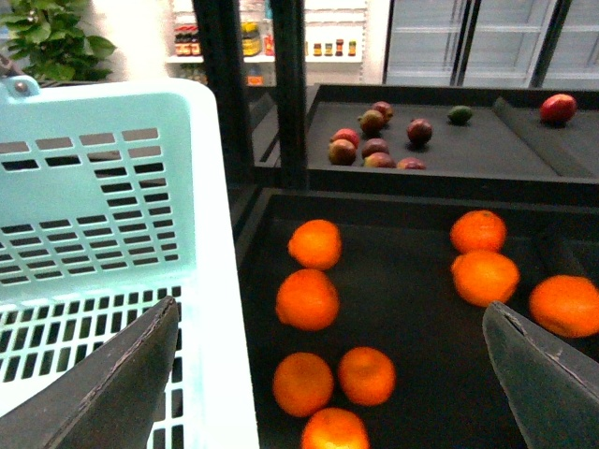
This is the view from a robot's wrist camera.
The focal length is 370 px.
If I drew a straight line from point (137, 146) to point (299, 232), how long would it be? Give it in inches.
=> Somewhere around 13.4 in.
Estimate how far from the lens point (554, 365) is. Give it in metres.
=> Depth: 0.075 m.
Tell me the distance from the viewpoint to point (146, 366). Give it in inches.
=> About 3.2 in from the camera.
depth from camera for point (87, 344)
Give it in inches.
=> That's 12.9 in.
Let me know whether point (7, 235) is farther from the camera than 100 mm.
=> yes
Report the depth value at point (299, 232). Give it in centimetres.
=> Maybe 59.0 cm.
